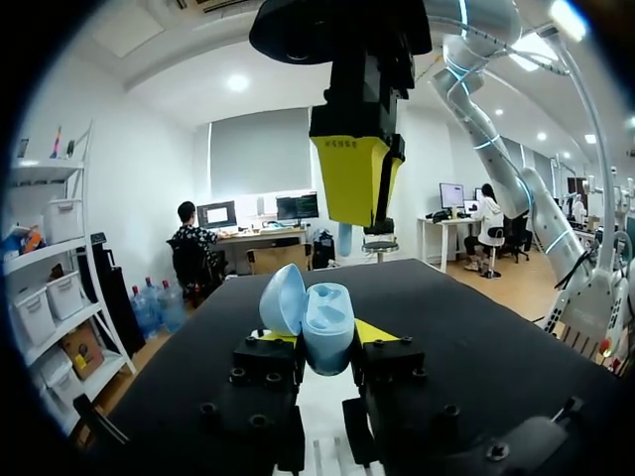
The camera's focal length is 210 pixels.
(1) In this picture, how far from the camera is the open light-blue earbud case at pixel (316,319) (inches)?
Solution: approx. 3.6 in
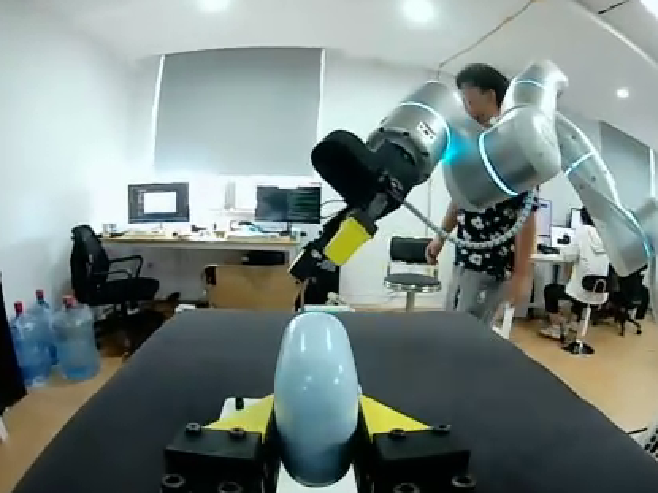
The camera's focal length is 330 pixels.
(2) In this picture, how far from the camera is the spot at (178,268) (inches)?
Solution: approx. 106.2 in
